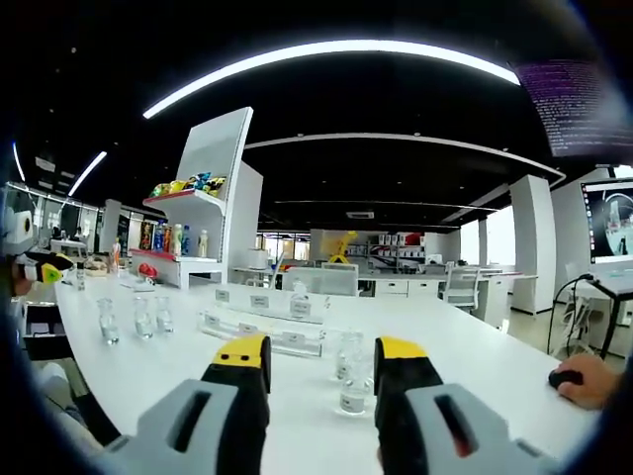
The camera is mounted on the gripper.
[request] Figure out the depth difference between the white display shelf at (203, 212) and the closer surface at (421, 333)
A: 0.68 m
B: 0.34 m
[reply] A
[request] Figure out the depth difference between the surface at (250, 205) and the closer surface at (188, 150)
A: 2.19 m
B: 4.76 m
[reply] A
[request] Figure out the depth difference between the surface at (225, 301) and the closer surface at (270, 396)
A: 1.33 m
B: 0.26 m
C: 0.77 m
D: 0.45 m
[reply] B
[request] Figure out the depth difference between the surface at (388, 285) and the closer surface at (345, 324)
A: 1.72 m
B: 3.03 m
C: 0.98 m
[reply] A
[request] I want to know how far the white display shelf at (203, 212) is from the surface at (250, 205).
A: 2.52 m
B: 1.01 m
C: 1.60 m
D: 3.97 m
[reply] A
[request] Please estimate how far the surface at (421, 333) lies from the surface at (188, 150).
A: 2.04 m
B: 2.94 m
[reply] A
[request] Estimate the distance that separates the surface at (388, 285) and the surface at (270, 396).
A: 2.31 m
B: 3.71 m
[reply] A
